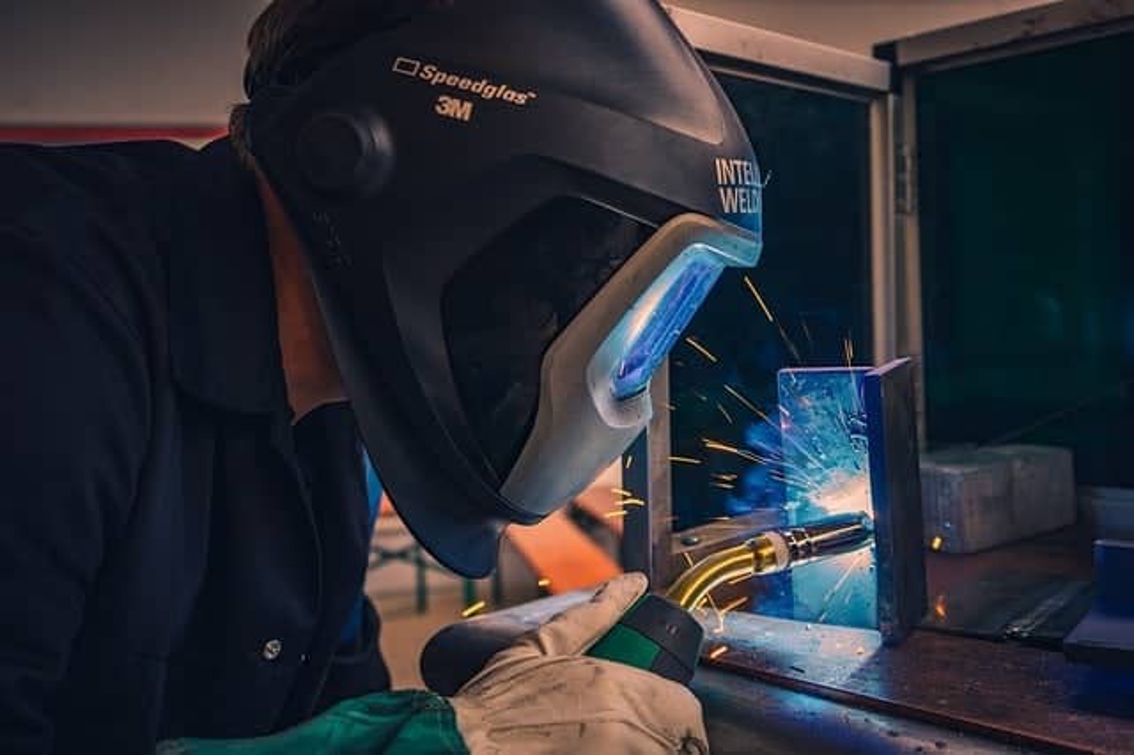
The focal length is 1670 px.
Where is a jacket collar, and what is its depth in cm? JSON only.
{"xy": [222, 287], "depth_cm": 88.5}
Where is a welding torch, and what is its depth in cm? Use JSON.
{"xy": [656, 615], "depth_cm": 95.3}
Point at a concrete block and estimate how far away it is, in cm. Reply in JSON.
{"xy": [994, 495], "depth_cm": 122.0}
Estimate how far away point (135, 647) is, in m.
0.852
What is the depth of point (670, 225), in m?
0.870
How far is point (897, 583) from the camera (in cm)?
100.5
